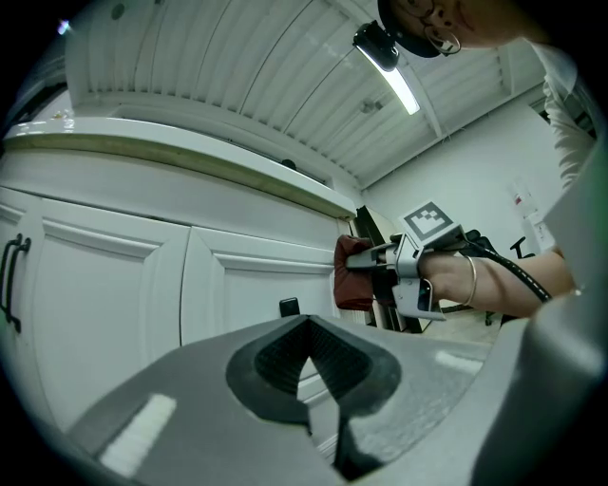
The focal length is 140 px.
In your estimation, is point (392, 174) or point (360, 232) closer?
point (360, 232)

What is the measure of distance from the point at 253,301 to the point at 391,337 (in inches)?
6.86

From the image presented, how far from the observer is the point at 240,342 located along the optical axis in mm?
64

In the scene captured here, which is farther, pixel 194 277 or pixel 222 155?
pixel 222 155

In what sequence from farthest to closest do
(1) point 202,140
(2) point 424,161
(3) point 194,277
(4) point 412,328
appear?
(2) point 424,161 > (4) point 412,328 > (1) point 202,140 > (3) point 194,277

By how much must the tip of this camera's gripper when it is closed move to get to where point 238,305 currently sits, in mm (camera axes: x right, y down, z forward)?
(-96, 30, 63)

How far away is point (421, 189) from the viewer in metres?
2.020

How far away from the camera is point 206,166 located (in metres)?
0.185

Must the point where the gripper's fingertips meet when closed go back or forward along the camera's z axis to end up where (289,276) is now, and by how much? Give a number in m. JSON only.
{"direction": "forward", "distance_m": 0.124}

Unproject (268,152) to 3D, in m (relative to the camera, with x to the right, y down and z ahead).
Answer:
(-0.567, -1.419, 1.977)

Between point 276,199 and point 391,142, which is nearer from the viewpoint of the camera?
point 276,199

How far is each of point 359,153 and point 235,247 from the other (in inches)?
114.51

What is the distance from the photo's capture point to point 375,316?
4.806 ft

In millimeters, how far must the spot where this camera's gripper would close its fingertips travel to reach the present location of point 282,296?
118

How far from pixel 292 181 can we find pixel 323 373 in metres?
0.277

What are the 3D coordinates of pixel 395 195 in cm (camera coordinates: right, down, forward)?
(172.5, -91.8, 238.2)

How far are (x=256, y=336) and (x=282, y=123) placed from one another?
2.581 metres

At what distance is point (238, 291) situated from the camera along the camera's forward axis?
0.586ft

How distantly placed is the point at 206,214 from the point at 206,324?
0.146 meters

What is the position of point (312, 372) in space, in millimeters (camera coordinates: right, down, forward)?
(12, 212, 187)

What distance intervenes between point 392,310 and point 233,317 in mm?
1857

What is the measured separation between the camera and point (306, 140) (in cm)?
209.9

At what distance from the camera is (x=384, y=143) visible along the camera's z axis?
2061mm

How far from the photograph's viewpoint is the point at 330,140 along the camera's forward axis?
2099mm

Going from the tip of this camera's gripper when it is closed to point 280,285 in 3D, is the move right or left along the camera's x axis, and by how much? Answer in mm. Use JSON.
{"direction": "left", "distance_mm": 46}

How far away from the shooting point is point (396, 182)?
7.831 feet

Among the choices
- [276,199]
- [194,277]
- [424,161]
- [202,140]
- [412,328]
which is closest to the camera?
[194,277]
